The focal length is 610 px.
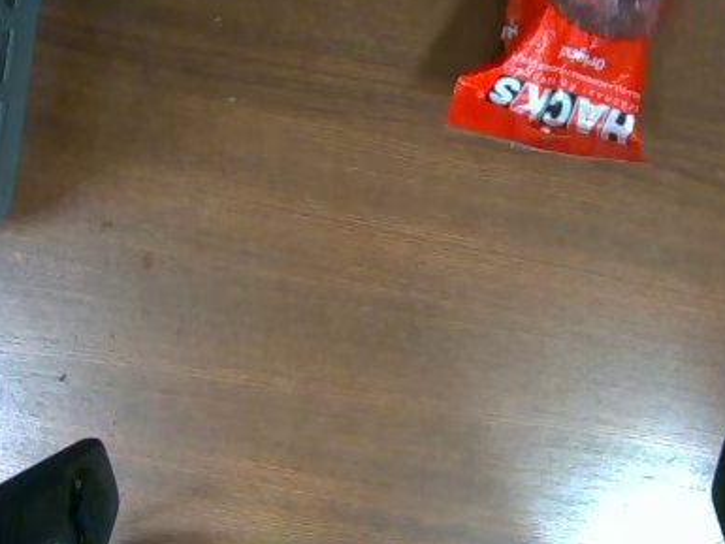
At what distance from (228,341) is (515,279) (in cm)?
18.2

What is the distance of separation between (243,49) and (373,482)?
0.921 ft

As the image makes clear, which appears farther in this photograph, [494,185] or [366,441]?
[366,441]

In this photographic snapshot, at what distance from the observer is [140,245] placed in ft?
1.254

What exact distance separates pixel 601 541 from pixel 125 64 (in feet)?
1.404

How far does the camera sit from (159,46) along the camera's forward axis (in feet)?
1.190

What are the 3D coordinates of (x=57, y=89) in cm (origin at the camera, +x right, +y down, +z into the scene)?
(-17.6, -10.6, 36.9)

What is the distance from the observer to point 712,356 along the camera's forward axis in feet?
1.251

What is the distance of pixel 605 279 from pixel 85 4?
0.350 metres

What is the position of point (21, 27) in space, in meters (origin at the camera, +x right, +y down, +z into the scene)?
(-0.184, -0.133, 0.344)

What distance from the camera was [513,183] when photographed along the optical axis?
1.208 feet

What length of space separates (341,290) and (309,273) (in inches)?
0.87

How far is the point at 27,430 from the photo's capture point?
403mm

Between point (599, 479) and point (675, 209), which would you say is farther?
point (599, 479)

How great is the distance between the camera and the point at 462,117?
341 mm

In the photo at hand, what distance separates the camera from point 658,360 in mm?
383

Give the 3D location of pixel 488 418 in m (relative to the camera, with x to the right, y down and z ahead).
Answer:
(0.082, 0.095, 0.393)

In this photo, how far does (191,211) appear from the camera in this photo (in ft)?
1.239

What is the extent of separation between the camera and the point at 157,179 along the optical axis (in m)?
0.375

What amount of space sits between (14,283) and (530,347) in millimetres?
319
